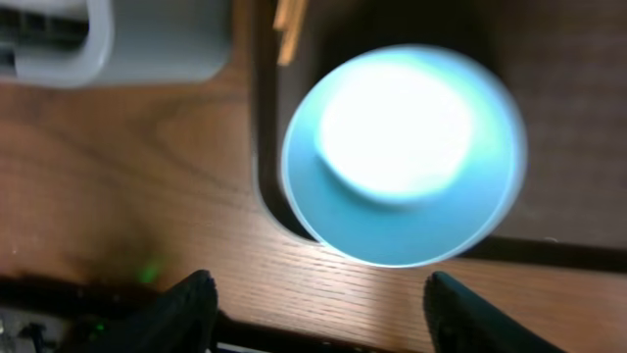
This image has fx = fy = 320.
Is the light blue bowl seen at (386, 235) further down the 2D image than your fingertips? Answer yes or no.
No.
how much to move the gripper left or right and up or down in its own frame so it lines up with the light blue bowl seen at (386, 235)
Right by 4.5 centimeters and down by 4.8 centimeters.
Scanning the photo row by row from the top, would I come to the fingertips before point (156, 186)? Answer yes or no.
No.
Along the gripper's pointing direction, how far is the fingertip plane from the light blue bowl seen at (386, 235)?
9.2 centimeters.
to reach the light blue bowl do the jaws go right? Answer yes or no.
Yes.
